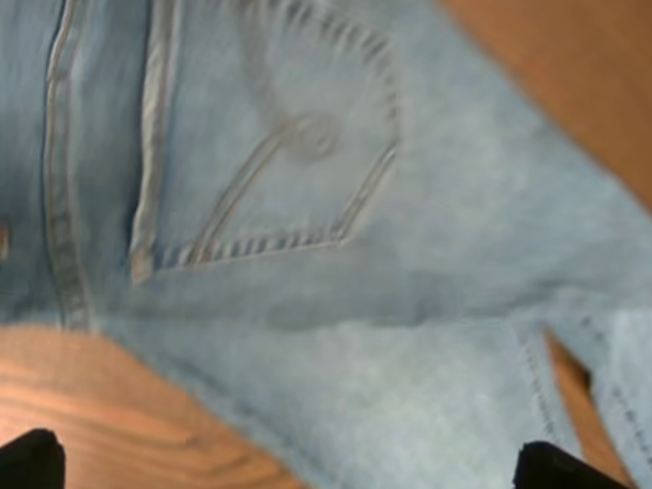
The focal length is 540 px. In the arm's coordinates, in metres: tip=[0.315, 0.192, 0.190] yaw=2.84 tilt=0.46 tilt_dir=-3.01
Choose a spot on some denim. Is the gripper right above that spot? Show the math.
Denim: at (222, 169)
Where the gripper would land: (129, 241)
Gap right in the image ≈ 0.050 m
Gap up in the image ≈ 0.034 m
Image right, in the arm's axes = (cos(yaw), sin(yaw)) = (cos(2.84), sin(2.84)) = (-0.955, 0.297)
Image up, in the arm's axes = (-sin(yaw), cos(yaw)) = (-0.297, -0.955)
Move = gap right × image right + gap up × image up = 0.050 × (-0.955, 0.297) + 0.034 × (-0.297, -0.955) = (-0.058, -0.018) m
Goal = tip + move = (0.315, 0.192) + (-0.058, -0.018) = (0.257, 0.174) m
Length of the move = √((-0.058)² + (-0.018)²) = 0.061 m
Lined up (within 0.02 m)? 0.061 ≥ 0.02, so no
